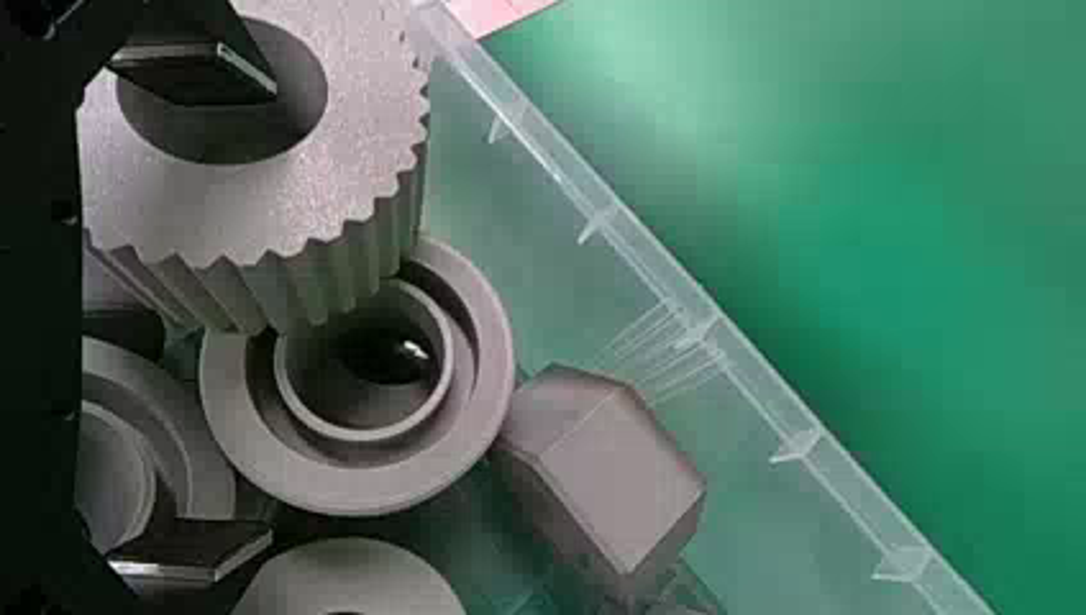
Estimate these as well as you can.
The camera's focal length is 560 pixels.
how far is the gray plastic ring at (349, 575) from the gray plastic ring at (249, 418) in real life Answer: 2.9 in
